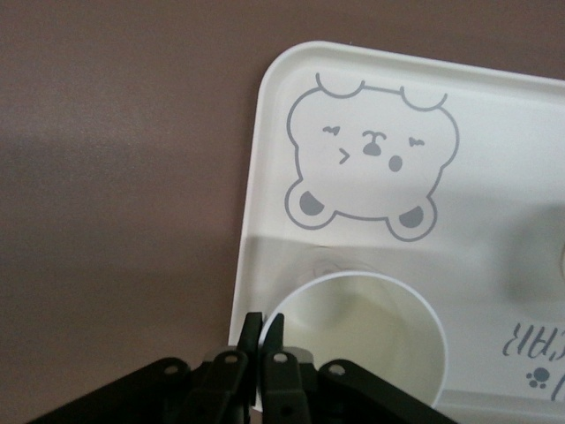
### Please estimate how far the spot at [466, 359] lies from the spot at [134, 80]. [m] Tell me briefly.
roughly 0.27 metres

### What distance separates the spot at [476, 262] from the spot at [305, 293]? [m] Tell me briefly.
Roughly 0.11 metres.

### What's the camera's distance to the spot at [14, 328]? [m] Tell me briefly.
0.21 metres or so.

